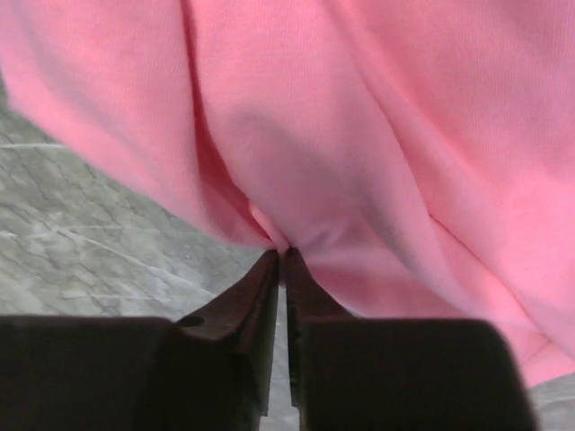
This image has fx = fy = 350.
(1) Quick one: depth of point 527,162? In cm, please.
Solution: 11.2
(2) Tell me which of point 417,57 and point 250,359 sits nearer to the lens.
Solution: point 250,359
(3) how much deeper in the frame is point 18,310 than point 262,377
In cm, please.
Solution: 7.3
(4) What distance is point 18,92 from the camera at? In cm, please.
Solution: 9.5
